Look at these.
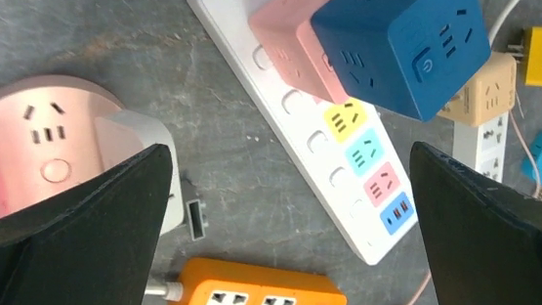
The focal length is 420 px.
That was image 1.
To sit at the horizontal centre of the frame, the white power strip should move left.
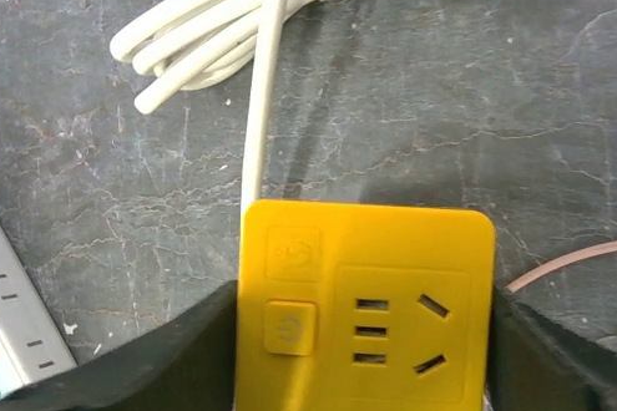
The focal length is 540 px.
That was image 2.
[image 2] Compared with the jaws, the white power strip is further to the left in the image.
